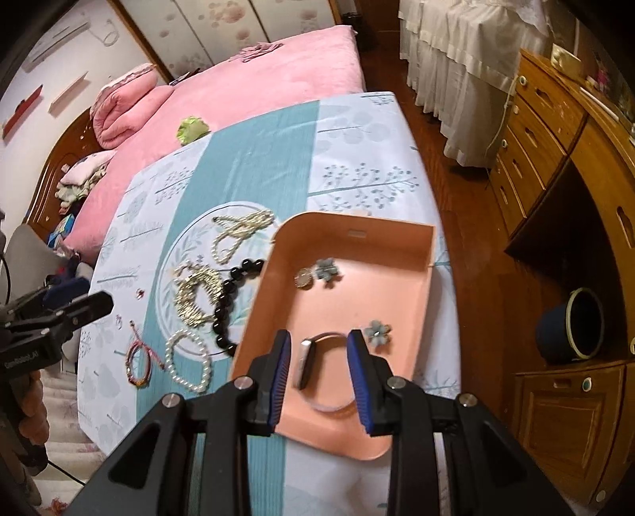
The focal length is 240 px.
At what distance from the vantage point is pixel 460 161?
898 millimetres

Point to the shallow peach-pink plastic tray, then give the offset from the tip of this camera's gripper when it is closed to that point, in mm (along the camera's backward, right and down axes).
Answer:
(430, 254), offset (-44, 85, -51)

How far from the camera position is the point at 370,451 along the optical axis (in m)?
0.14

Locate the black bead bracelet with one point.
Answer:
[226, 302]

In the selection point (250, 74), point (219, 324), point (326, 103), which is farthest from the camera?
point (250, 74)

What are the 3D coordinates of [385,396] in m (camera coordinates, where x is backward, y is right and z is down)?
(-0.074, 0.023, 0.042)

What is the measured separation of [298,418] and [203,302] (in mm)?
164

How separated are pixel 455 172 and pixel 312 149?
39.73 inches

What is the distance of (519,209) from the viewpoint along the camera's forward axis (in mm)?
620

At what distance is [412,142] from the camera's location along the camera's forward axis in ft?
0.88

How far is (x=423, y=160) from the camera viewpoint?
3.436ft

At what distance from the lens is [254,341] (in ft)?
0.62

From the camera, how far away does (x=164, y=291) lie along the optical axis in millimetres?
281

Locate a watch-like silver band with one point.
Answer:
[307, 363]

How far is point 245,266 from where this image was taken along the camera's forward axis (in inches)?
9.64

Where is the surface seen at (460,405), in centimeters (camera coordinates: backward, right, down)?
(-6.2, 4.8, 4.4)

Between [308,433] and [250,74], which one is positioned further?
[250,74]

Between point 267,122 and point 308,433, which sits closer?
point 308,433

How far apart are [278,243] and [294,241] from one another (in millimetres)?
18

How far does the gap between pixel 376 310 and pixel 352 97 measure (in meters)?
0.37
